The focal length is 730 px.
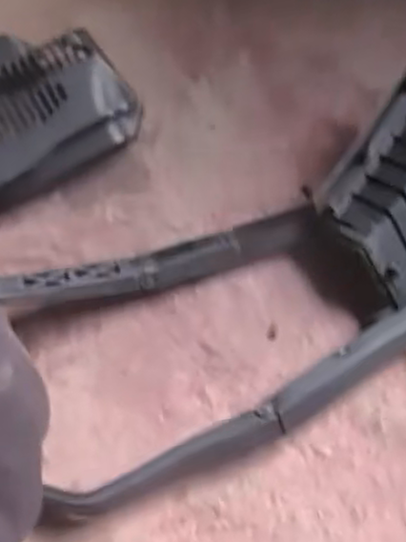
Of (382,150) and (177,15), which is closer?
(382,150)

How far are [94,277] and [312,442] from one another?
9.10 inches

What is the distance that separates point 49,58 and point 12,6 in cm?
14.4

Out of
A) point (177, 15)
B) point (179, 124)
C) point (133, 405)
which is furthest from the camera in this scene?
point (177, 15)

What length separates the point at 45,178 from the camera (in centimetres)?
69.5

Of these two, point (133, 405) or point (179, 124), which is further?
point (179, 124)

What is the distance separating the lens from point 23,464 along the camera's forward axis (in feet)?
1.30

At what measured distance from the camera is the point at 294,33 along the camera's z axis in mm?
768

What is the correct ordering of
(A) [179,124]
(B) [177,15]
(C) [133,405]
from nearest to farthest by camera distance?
(C) [133,405]
(A) [179,124]
(B) [177,15]

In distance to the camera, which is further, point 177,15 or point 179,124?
point 177,15

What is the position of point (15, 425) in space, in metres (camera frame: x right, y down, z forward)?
(-0.102, 0.084, 0.392)

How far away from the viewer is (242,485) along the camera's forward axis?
0.60m

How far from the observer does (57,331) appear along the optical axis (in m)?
0.65

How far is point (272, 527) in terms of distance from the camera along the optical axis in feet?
1.93

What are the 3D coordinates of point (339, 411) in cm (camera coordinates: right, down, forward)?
(11.7, 12.1, 62.4)

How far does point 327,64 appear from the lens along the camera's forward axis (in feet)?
2.48

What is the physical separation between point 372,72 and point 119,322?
0.34m

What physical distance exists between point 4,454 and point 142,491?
0.752 feet

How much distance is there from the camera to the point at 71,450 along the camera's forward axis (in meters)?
0.60

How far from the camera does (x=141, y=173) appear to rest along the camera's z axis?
0.70 meters

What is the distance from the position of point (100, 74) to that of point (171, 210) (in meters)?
0.14

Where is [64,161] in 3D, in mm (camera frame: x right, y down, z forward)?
(-128, -99, 690)
